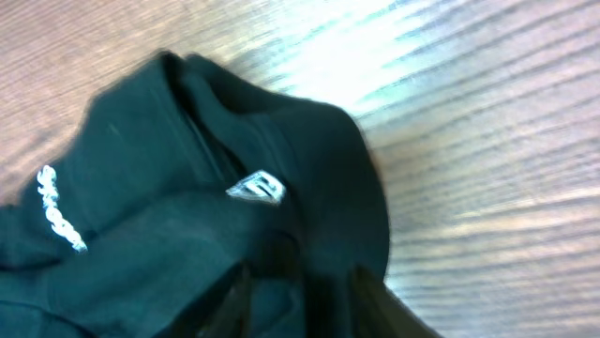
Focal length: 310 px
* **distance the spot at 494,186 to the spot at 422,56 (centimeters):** 8
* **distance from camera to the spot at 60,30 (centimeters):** 20
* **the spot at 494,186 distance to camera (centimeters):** 16
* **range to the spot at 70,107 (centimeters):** 20
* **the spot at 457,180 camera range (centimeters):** 16
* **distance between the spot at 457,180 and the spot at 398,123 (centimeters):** 4
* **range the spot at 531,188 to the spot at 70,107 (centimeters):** 28
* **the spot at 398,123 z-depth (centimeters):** 16
